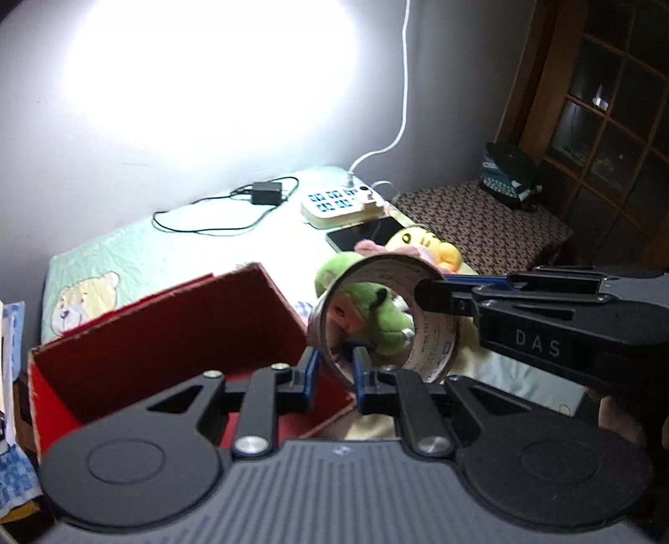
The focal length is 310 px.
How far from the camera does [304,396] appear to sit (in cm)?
9.7

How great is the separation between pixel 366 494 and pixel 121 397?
1.311ft

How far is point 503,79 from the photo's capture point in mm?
1002

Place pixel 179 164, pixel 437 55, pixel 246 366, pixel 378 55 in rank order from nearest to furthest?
pixel 246 366 < pixel 179 164 < pixel 378 55 < pixel 437 55

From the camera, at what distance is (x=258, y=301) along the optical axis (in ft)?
1.203

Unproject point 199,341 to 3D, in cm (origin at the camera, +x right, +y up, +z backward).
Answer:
(-17.7, -7.7, -34.2)

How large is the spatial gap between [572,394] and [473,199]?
34.16 inches

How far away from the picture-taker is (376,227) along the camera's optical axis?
62.6 centimetres

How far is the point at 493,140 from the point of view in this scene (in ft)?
4.111

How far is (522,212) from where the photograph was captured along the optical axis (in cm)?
111.0

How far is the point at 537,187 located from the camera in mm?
1090

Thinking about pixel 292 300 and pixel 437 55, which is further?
pixel 437 55

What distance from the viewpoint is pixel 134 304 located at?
0.262 meters

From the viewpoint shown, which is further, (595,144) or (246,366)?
(595,144)

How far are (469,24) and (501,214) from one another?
28.27 inches

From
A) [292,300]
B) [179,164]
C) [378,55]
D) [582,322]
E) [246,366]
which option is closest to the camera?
[582,322]

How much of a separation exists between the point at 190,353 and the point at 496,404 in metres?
0.362

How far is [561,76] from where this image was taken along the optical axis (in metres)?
0.939

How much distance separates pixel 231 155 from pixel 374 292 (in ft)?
1.617

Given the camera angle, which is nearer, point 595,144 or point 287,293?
point 287,293

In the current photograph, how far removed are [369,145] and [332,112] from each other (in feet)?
0.592

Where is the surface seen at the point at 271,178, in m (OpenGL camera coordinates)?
(-0.181, 0.244, -0.721)

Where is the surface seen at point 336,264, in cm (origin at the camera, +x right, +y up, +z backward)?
(-0.9, 1.4, -33.1)
